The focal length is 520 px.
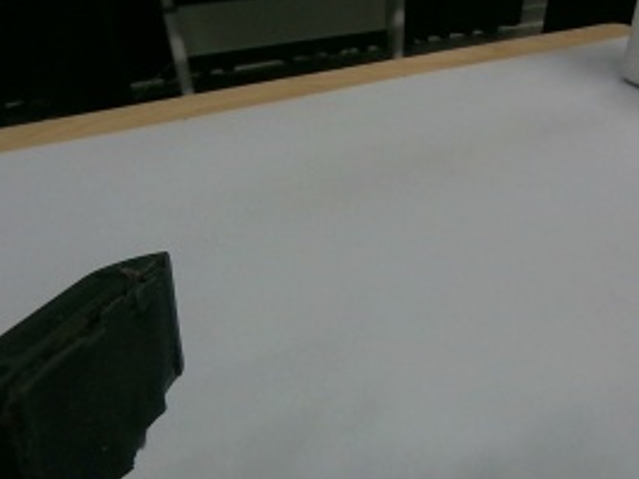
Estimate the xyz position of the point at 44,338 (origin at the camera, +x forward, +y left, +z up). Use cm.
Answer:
(6.6, 3.3, -1.2)

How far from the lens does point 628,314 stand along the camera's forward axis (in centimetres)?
22.9

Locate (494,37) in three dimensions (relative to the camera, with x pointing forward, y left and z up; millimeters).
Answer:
(2531, -873, 1011)

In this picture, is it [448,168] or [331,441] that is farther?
[448,168]

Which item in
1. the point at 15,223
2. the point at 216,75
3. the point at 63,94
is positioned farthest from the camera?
the point at 216,75

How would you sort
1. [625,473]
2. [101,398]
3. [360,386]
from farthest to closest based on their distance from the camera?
1. [360,386]
2. [625,473]
3. [101,398]

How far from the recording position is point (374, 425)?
19.5 centimetres

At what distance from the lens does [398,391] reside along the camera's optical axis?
20.7cm

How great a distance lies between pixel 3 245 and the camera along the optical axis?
0.303 meters

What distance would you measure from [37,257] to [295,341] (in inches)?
6.03

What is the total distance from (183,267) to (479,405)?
0.164 m

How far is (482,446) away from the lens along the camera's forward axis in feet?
0.604

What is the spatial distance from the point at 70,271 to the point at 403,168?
0.204 meters

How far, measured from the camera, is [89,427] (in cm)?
6.9

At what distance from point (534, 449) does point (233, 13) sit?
1.713m

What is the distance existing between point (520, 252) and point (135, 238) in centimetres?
21.1

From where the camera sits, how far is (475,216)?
29.9 cm

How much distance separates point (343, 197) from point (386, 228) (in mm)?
41

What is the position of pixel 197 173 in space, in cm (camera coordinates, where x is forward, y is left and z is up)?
(35.4, 7.8, 4.3)

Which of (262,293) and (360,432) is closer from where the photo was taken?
(360,432)

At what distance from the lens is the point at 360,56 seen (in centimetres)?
218.5

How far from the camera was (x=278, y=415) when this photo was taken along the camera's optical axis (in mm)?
202

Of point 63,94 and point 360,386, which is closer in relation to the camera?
point 360,386
